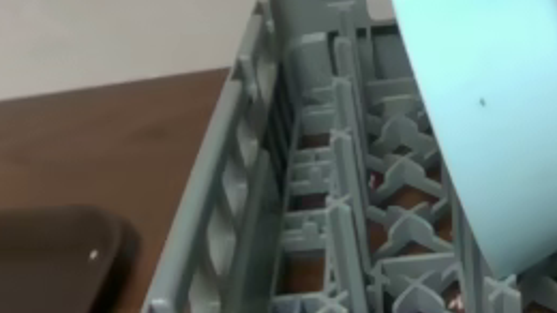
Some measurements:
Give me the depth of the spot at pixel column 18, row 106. 63.9 cm.
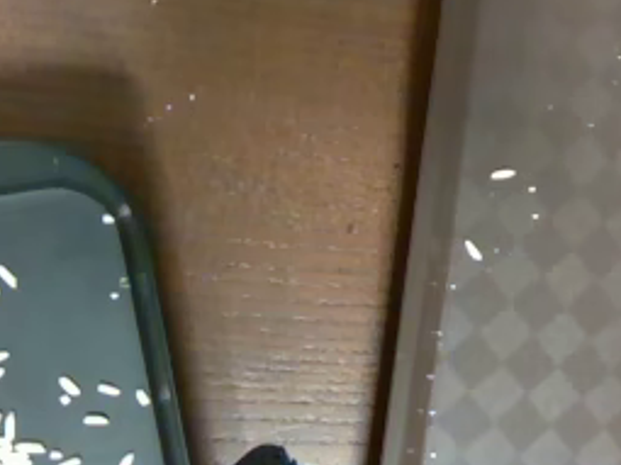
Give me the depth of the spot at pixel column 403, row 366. 22.2 cm.
